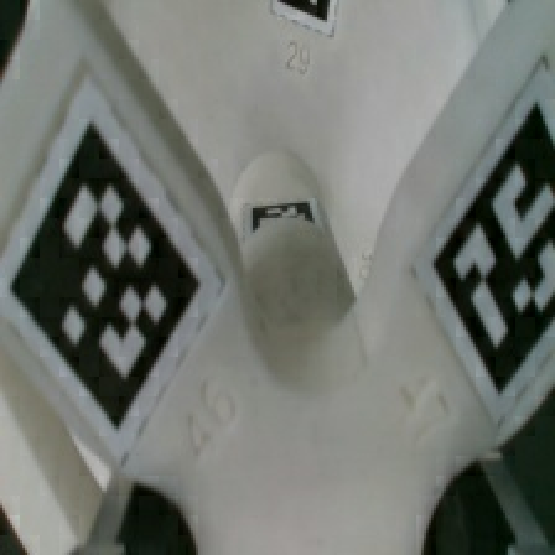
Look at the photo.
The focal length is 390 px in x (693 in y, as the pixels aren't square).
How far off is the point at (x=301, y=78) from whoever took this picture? It's roughly 0.133 m from the lens.
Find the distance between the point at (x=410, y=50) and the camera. The camera is 0.142 m from the point at (x=410, y=50).
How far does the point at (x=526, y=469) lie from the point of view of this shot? I'd say 0.216 m.
